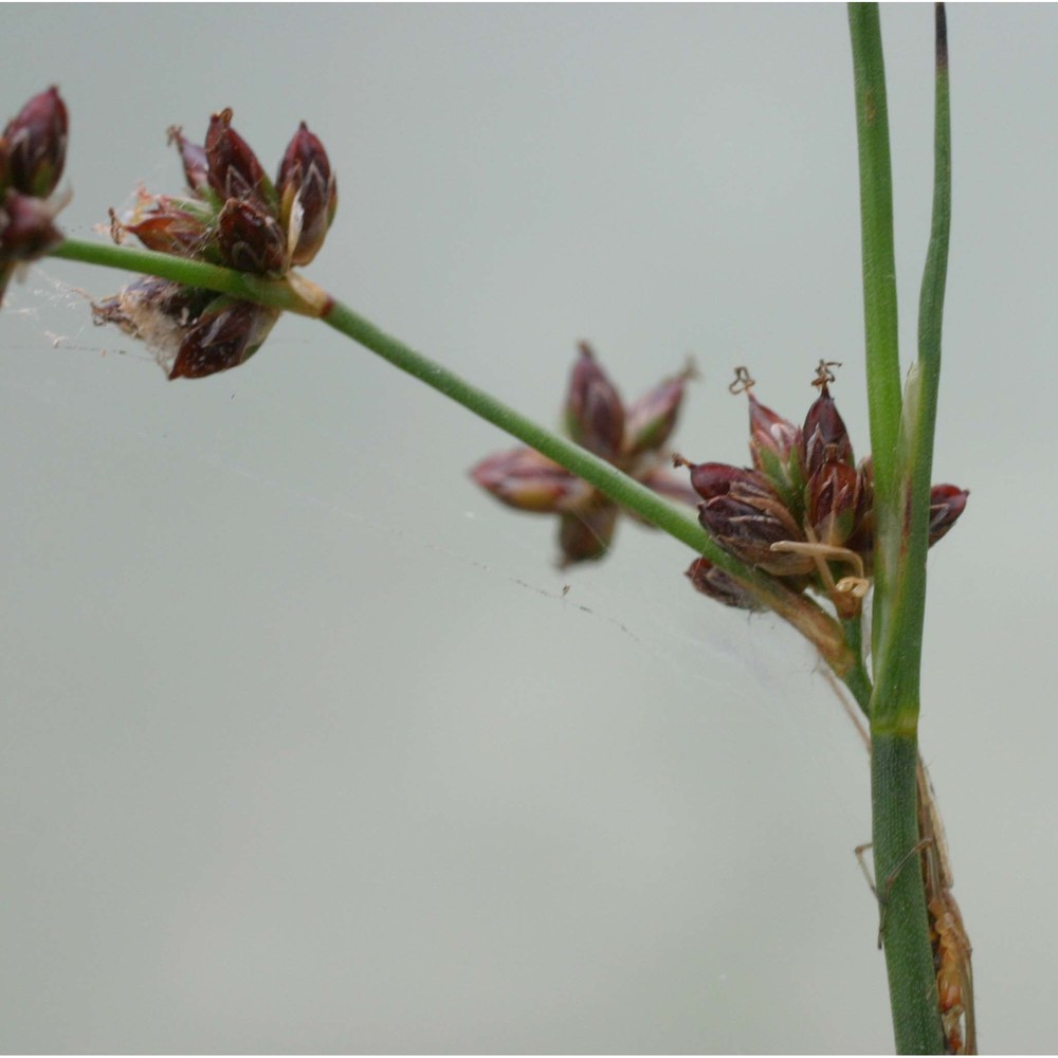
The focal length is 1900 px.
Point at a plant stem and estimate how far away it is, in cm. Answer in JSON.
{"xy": [488, 411], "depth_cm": 4.4}
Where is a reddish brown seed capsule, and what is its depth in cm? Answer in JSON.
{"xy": [306, 195], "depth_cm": 4.7}
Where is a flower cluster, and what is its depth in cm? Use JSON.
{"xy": [798, 505], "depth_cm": 4.6}
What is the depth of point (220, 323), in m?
0.045
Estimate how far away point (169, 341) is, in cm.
4.6
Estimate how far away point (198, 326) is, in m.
0.045
